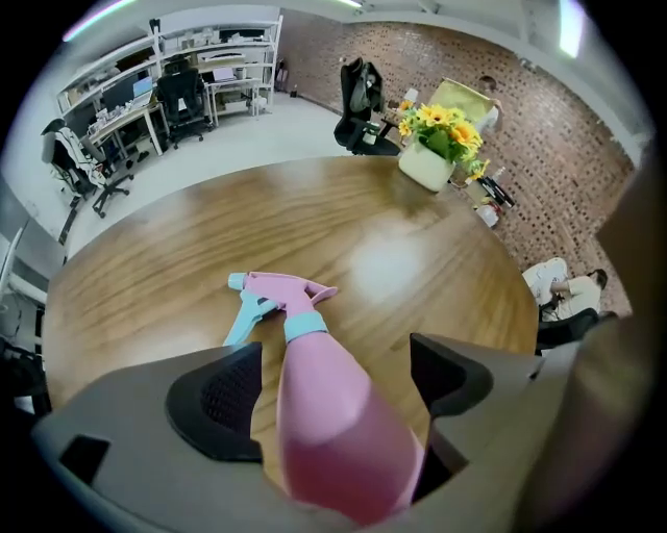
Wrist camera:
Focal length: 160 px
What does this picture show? A gripper holds a pink spray bottle over a wooden table in an office-like room.
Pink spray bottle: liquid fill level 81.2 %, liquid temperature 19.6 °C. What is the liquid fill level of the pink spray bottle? 81.2 %
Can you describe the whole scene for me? A wide-angle view looks over a gripper's dark-padded fingers, which are around a pink spray bottle above a brown wooden table. Beyond the table are desks, shelves and office chairs on a pale floor, with a brick-patterned wall to the right. Yellow flowers stand in a pale pot near the table's far edge, and a person is seated at the right.
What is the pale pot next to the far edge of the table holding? Yellow flowers are in the pale pot.
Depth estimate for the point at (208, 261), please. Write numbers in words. fourteen centimetres
